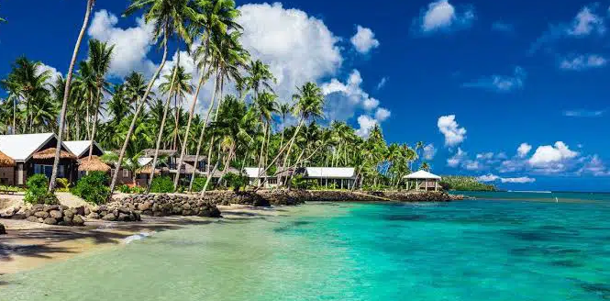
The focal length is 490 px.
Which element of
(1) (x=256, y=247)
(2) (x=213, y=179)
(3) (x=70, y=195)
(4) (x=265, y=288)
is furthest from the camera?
(2) (x=213, y=179)

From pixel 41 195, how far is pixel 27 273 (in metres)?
12.6

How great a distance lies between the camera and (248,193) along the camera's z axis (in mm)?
50032

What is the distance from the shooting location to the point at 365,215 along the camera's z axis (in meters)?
44.4

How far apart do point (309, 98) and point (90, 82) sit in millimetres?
26113

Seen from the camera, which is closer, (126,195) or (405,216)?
(126,195)

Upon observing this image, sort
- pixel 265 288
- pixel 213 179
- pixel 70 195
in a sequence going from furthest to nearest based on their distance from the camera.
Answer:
1. pixel 213 179
2. pixel 70 195
3. pixel 265 288

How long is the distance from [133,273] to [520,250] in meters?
17.3

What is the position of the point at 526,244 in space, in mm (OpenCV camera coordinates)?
(11135, 4744, 24886)

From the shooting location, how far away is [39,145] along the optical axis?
37.9 metres

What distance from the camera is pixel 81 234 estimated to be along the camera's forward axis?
19.5m

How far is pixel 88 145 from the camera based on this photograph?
4499 cm

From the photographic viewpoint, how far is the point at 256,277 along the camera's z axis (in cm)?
1409

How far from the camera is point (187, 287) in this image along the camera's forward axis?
12.3 m

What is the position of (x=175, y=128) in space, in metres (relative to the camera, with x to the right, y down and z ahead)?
(-16.49, -2.85, 62.38)

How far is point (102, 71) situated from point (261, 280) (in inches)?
1700

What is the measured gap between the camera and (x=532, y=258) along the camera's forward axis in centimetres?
2006

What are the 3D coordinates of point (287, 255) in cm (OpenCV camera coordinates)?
(-66, 395, 1838)

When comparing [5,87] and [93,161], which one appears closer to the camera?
[93,161]

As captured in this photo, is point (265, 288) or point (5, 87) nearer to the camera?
point (265, 288)

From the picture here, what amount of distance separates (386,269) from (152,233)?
11298mm

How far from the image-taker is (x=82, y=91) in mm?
57307

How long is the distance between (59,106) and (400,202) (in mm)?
50631
